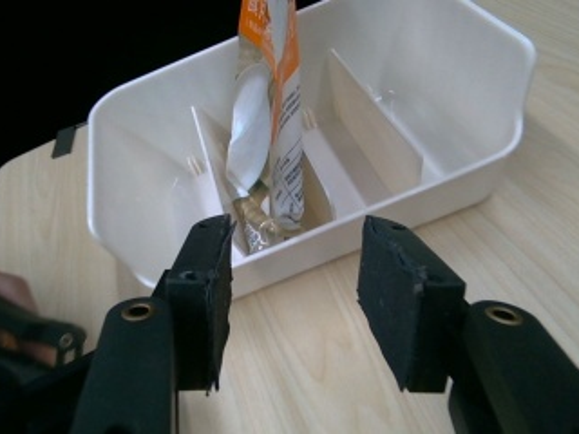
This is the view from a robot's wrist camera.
Please identify which of the spot at (246, 326) and the spot at (66, 179) is nearest the camera. spot at (246, 326)
How much further from the camera does the spot at (541, 53) appear to be than the spot at (129, 89) (centimeters)? Just the number. 6.4
Guess how far the spot at (315, 386) is from the lens. Give it in centimeters. Just the number. 21.1
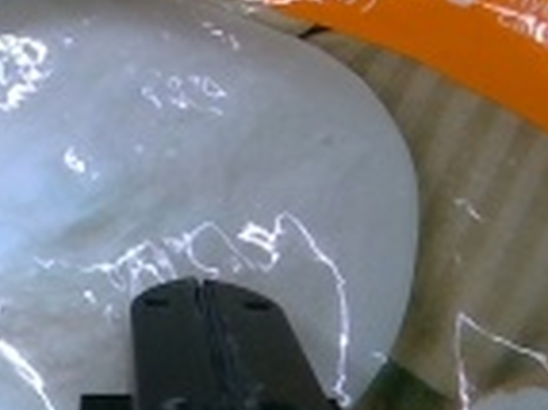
How much further from the camera does the spot at (258, 1) appear to be than the spot at (17, 323) (centimeters)? Just the number. 3.4
Guess how far the spot at (496, 212) is from the lens. Give it in centimeters. Just the number. 12.8
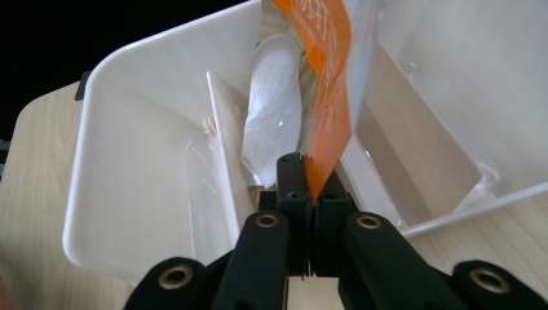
How much further from the camera does the spot at (414, 23) appear to be than the spot at (500, 252) (centimeters)? Just the number. 4.6
Guess how far the spot at (464, 93) is from the lens. Give it in centimeters. Just the number. 19.3
